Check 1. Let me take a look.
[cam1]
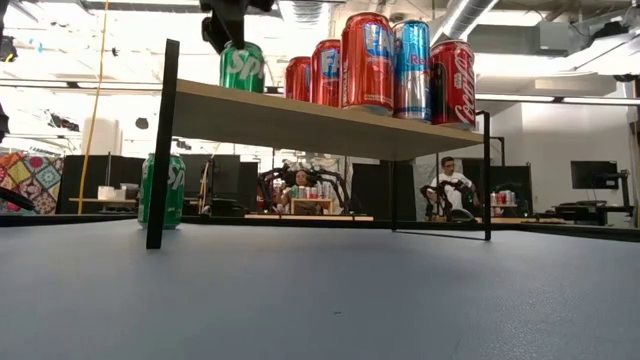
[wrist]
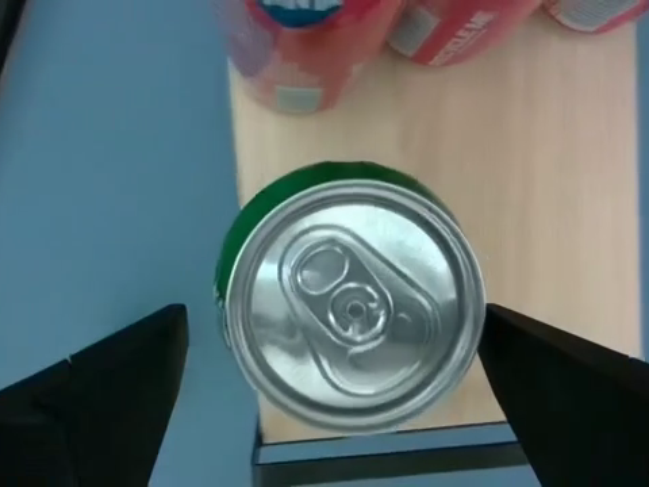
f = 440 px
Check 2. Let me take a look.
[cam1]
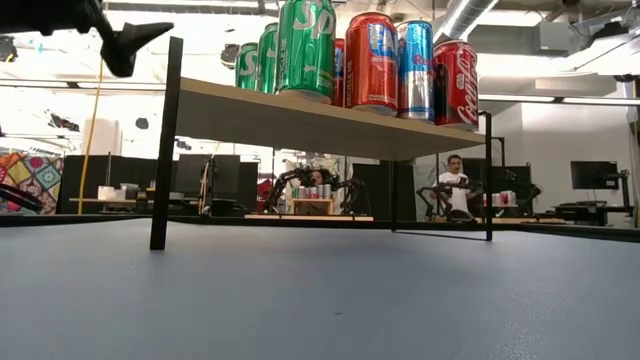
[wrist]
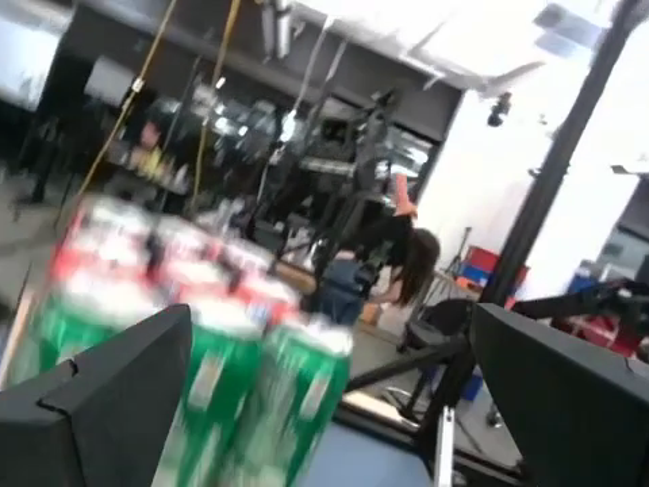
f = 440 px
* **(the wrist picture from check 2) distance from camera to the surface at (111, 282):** 24.0 centimeters
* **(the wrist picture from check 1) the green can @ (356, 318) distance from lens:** 9.7 centimeters
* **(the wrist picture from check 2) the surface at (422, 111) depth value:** 434.0 centimeters
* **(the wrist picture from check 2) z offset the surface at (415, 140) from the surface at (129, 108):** 57.4 centimeters
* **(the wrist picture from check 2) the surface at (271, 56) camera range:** 399.2 centimeters
